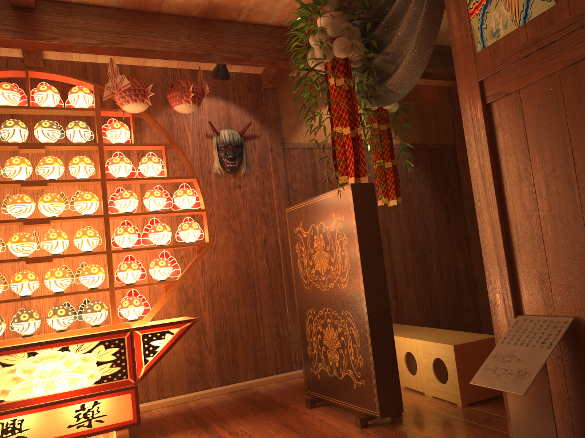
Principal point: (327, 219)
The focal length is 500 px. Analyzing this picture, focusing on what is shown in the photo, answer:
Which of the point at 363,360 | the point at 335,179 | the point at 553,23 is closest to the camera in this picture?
the point at 553,23

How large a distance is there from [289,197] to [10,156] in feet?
6.66

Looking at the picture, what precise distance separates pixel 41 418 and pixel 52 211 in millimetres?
1129

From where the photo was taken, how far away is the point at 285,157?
14.1 ft

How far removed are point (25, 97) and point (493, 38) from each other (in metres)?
2.66

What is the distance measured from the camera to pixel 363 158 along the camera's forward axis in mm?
2830

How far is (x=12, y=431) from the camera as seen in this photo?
2586mm

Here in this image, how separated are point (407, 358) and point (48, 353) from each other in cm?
213

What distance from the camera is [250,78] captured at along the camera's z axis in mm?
4262

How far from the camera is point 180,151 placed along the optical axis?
3.29 meters

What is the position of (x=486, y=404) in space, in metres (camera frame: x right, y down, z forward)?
(0.85, 1.00, 2.72)

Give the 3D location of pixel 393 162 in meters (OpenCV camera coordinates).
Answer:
(0.49, -0.42, 3.73)

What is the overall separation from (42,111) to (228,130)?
138 centimetres

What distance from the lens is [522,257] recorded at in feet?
6.36

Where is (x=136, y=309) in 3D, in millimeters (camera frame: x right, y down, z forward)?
(-1151, 544, 3033)

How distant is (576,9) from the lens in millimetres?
1643

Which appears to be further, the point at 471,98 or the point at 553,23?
the point at 471,98

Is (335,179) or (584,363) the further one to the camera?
(335,179)

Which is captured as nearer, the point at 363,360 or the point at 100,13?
the point at 363,360

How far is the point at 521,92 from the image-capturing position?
1893 millimetres

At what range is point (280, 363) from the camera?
13.2 ft

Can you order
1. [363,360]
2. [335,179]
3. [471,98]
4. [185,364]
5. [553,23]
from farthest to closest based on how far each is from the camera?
[335,179], [185,364], [363,360], [471,98], [553,23]

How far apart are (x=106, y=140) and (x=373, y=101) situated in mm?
1704
